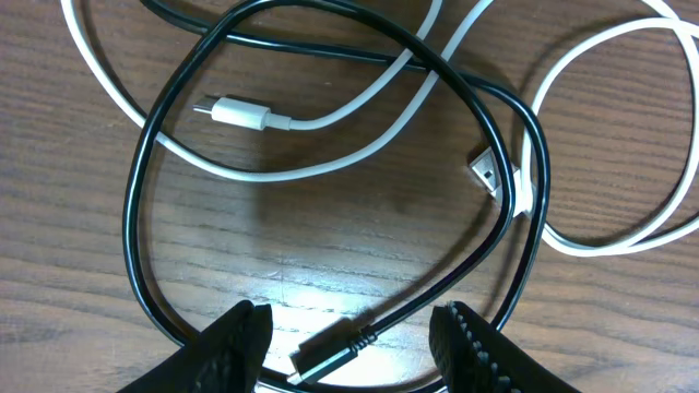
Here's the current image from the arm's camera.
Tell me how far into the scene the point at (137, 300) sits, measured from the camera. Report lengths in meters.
Looks like 0.129m.
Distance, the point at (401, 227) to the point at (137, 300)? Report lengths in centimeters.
About 10.1cm.
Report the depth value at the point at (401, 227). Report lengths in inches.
5.3in.
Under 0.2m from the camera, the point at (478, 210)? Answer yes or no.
Yes
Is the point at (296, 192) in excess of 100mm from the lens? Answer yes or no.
Yes
